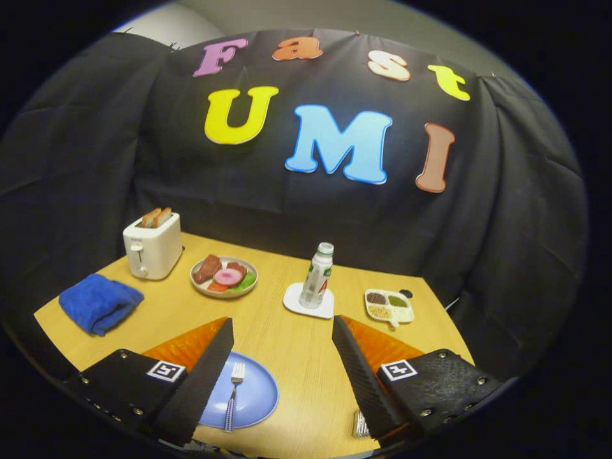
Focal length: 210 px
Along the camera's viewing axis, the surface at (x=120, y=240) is 28.6 inches out.
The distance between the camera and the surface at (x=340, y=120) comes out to 23.3 inches.
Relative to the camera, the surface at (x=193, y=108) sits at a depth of 23.9 inches.
